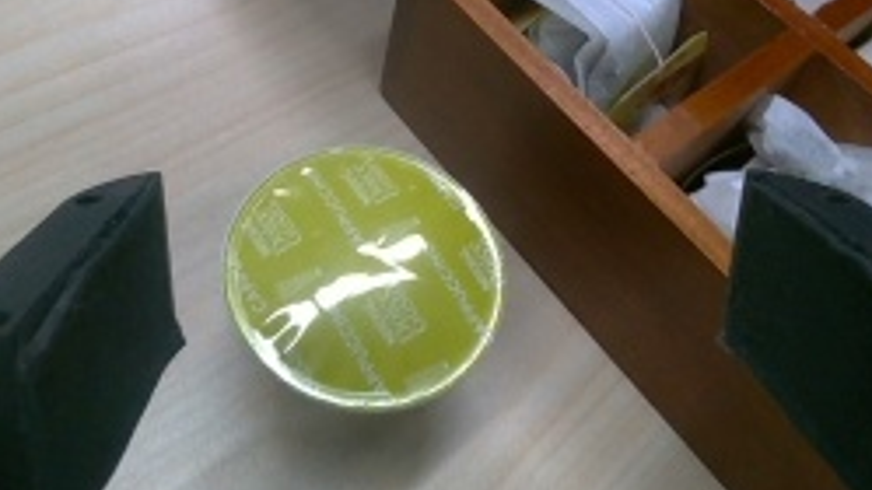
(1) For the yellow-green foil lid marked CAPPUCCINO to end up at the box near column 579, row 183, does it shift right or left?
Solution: right
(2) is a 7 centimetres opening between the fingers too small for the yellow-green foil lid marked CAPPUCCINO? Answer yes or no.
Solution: no
